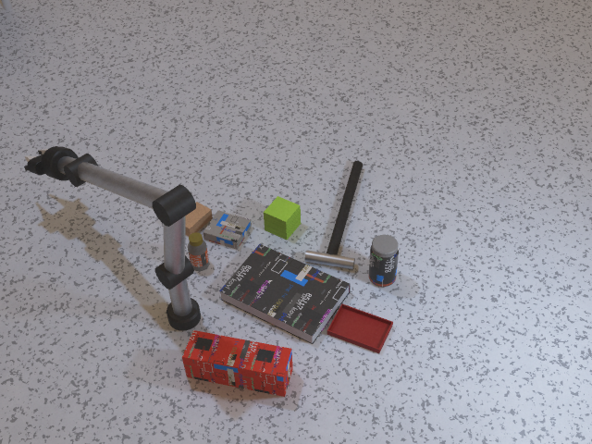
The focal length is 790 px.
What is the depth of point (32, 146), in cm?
209.6
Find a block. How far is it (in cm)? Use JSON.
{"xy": [282, 217], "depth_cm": 180.0}
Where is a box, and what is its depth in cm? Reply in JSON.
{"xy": [228, 229], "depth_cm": 182.8}
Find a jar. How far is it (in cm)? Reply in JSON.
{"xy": [383, 260], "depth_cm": 166.1}
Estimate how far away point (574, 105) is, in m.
2.151
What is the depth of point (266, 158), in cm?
203.6
